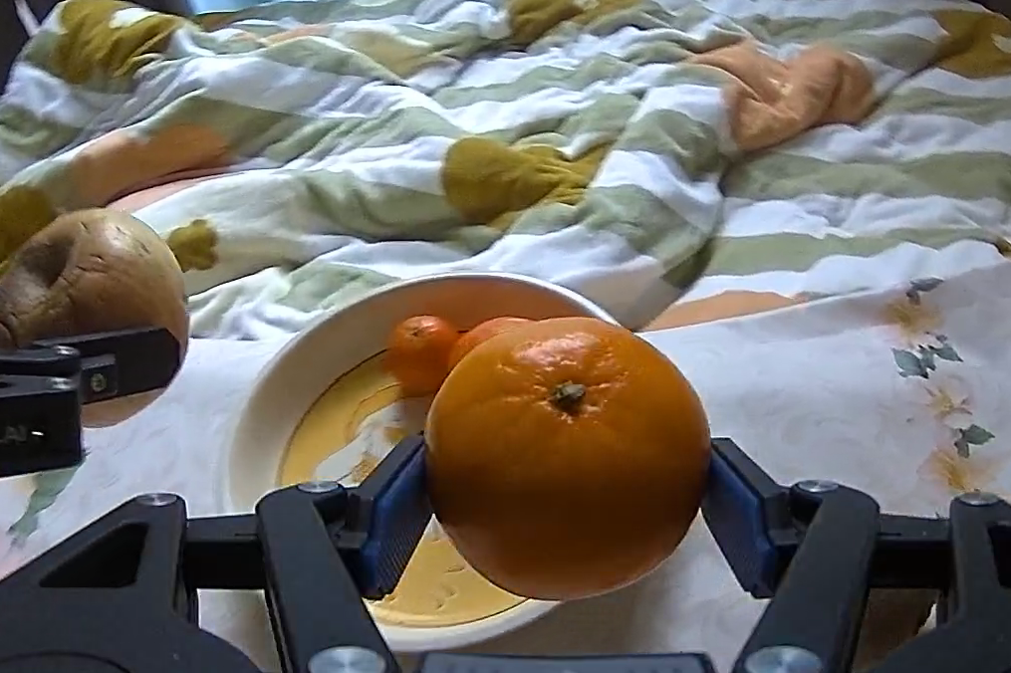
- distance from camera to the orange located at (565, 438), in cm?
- ~11.4 centimeters
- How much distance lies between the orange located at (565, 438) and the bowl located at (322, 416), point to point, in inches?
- ~10.5 inches
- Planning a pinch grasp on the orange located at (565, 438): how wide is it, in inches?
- ~1.9 inches
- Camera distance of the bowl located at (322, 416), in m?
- ~0.348 meters
